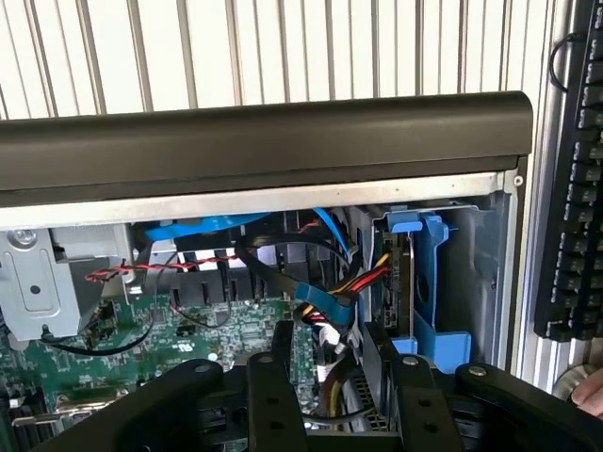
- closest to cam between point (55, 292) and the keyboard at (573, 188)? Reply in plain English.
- Point (55, 292) is the nearer one.
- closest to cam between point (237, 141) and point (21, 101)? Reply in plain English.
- Point (237, 141) is the nearer one.
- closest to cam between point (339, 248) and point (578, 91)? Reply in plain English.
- Point (339, 248) is the nearer one.
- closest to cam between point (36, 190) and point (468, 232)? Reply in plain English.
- Point (36, 190) is the nearer one.
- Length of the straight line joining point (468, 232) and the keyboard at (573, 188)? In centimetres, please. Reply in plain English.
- 18.5 centimetres or so.
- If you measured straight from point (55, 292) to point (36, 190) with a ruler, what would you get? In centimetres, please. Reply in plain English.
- I'd say 11.0 centimetres.
